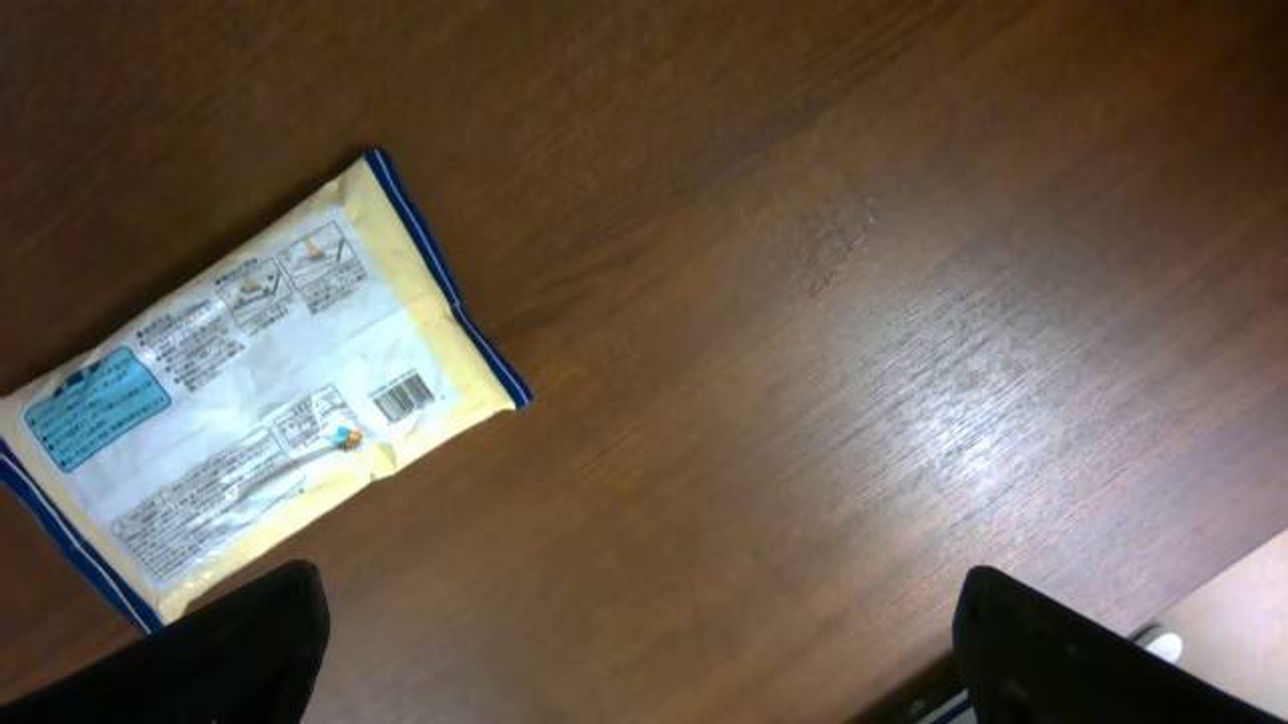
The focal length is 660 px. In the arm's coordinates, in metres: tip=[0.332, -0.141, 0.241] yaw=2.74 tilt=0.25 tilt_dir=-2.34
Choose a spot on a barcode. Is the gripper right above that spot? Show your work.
Barcode: pixel (409, 395)
Spot straight below the gripper: (596, 335)
Offset right in the image ≈ -0.090 m
Offset up in the image ≈ -0.024 m
Image right, in the arm's axes = (cos(yaw), sin(yaw)) = (cos(2.74), sin(2.74)) = (-0.920, 0.391)
Image up, in the arm's axes = (-sin(yaw), cos(yaw)) = (-0.391, -0.920)
Move = offset right × image right + offset up × image up = -0.090 × (-0.920, 0.391) + (-0.024) × (-0.391, -0.920) = (0.092, -0.013) m
Target = tip + move = (0.332, -0.141) + (0.092, -0.013) = (0.424, -0.154) m
Distance to move = √(0.092² + (-0.013)²) = 0.093 m
Lined up (within 0.02 m)? 0.093 ≥ 0.02, so no
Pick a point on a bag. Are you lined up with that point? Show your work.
Bag: pixel (310, 365)
Spot straight below the gripper: (596, 335)
Offset right in the image ≈ -0.133 m
Offset up in the image ≈ -0.009 m
Image right, in the arm's axes = (cos(yaw), sin(yaw)) = (cos(2.74), sin(2.74)) = (-0.920, 0.391)
Image up, in the arm's axes = (-sin(yaw), cos(yaw)) = (-0.391, -0.920)
Move = offset right × image right + offset up × image up = -0.133 × (-0.920, 0.391) + (-0.009) × (-0.391, -0.920) = (0.126, -0.044) m
Target = tip + move = (0.332, -0.141) + (0.126, -0.044) = (0.458, -0.185) m
Distance to move = √(0.126² + (-0.044)²) = 0.133 m
Lined up (within 0.02 m)? 0.133 ≥ 0.02, so no
